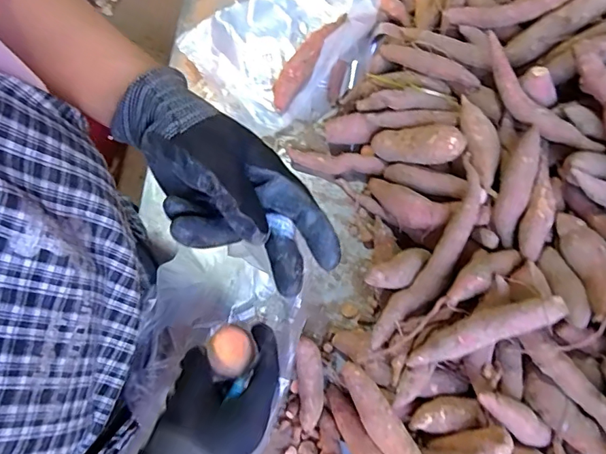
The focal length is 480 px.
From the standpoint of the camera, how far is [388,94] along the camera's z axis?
558 mm

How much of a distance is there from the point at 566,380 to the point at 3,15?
529mm

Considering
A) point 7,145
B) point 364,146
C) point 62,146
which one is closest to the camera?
point 7,145

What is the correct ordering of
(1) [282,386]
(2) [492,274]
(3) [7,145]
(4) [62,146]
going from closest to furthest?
(3) [7,145] < (4) [62,146] < (1) [282,386] < (2) [492,274]

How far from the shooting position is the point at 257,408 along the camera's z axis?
36.1cm

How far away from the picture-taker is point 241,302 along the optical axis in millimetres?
544

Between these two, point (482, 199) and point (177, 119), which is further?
point (482, 199)

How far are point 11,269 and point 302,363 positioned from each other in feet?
0.983

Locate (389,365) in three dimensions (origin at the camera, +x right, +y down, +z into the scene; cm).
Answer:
(9.0, 14.3, 48.4)

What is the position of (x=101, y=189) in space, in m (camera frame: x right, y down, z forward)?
(-0.134, -0.024, 0.325)

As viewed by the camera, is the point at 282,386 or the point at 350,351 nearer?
the point at 282,386

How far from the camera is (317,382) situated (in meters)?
0.493

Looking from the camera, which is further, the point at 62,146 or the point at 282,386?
the point at 282,386

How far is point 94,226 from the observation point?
0.323 metres

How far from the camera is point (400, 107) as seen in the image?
56.0cm

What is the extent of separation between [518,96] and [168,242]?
0.433 meters

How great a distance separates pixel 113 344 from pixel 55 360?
0.077 metres

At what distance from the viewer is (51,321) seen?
11.25 inches

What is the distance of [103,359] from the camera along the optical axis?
1.167 ft

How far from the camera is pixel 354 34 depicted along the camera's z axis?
623 millimetres

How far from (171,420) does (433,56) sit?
0.478 metres

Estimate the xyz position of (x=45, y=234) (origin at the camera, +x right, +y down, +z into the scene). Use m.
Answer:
(-0.144, 0.004, 0.275)

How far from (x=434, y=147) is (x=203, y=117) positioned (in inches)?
11.55
